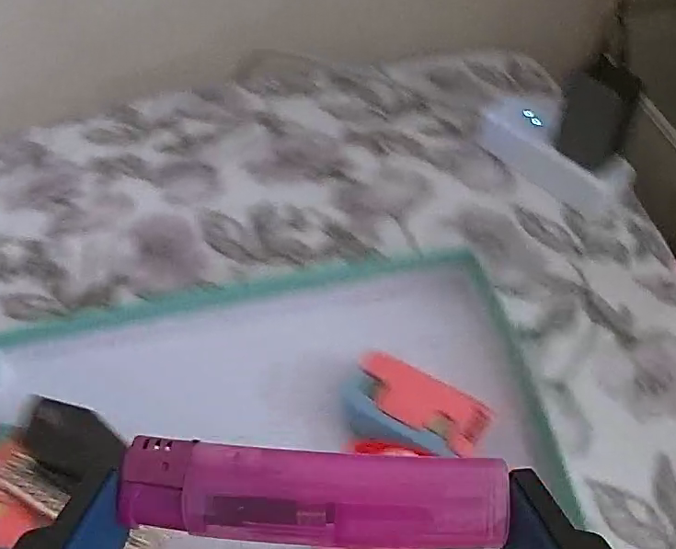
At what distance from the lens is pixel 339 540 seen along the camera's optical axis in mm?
103

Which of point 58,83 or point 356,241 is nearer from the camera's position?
point 356,241

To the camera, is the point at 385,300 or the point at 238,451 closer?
the point at 238,451

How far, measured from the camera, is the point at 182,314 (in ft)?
1.01

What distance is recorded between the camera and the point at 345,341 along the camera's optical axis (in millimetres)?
307

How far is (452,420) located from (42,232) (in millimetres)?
321

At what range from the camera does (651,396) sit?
0.905 feet

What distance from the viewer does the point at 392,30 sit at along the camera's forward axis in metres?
0.51

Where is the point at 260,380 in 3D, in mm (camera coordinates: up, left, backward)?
(-56, 41, -294)

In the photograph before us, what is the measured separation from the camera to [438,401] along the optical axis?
0.26m

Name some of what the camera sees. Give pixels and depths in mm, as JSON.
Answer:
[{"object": "shallow white tray", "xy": [518, 371], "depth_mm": 269}, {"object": "translucent magenta lighter", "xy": [315, 495], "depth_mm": 104}]

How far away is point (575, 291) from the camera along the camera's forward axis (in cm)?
32.6

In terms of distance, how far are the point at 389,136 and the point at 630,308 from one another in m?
0.22

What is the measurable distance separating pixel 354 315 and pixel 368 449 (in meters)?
0.09

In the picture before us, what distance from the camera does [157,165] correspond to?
1.387 feet

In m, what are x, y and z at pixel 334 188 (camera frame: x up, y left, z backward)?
(0.059, 0.002, -0.391)

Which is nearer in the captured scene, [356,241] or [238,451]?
[238,451]

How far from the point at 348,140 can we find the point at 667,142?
28.0 centimetres
